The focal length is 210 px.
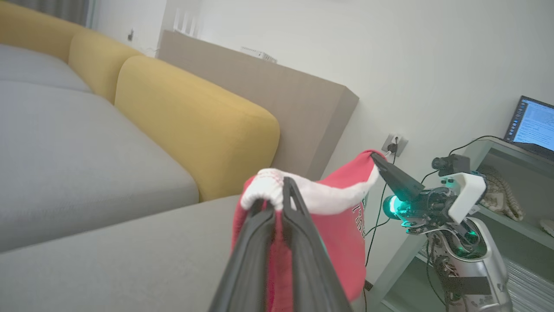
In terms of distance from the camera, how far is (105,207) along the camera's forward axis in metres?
0.572

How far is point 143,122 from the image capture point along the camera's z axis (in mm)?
1145

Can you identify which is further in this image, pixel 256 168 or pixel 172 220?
pixel 256 168

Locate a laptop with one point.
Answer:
[535,126]

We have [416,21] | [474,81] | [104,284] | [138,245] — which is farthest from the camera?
[416,21]

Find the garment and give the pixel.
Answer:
(342, 234)

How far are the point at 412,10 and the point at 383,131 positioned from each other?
0.572 meters

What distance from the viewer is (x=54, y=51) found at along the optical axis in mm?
1845

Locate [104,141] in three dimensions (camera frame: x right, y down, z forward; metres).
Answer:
(-0.648, -0.091, 0.778)

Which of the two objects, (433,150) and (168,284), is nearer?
(168,284)

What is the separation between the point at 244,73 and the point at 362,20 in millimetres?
673

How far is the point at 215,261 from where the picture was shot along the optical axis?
0.456 meters

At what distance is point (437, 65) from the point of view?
3.009ft

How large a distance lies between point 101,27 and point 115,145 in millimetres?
2422

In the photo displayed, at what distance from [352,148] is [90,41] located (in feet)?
7.013

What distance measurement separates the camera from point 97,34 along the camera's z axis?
1765mm

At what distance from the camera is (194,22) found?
1.687m

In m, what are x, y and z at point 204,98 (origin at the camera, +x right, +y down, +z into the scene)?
(-0.315, -0.289, 0.915)

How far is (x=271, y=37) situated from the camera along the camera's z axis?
4.508 ft
